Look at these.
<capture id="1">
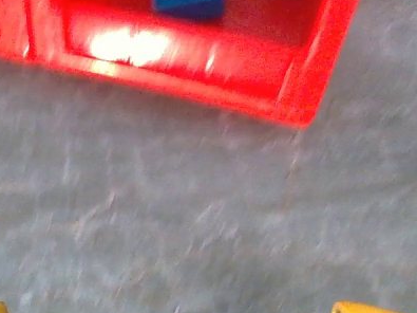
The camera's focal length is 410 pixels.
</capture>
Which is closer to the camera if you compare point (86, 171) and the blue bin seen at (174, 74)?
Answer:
The blue bin seen at (174, 74)
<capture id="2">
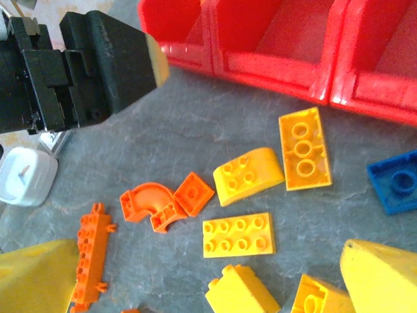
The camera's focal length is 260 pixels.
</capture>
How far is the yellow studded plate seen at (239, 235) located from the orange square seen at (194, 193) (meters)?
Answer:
0.065 meters
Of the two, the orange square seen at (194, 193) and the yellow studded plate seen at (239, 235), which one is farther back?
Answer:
The orange square
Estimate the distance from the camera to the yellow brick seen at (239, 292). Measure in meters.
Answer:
0.183 meters
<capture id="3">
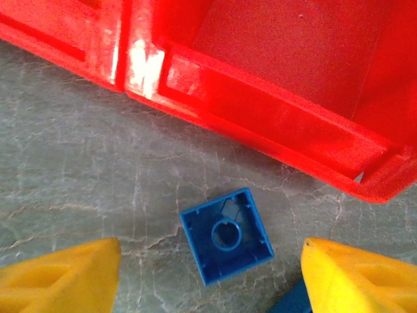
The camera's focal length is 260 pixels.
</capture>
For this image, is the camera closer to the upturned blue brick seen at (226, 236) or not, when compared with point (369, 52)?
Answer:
Yep
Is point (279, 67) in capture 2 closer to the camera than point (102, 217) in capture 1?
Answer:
Nope
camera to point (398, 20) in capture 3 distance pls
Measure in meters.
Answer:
0.137 meters
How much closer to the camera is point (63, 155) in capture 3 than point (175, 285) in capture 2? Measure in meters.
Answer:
0.119 meters
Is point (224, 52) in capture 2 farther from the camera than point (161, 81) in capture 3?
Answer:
Yep
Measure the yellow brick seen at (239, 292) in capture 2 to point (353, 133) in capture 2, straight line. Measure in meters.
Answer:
0.150 meters
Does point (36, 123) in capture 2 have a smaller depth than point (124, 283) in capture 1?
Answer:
Yep
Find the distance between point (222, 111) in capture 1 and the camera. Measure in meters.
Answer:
0.198 meters
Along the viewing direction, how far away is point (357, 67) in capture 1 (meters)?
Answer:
0.201 meters
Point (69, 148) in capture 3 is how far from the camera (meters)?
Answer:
0.130 meters
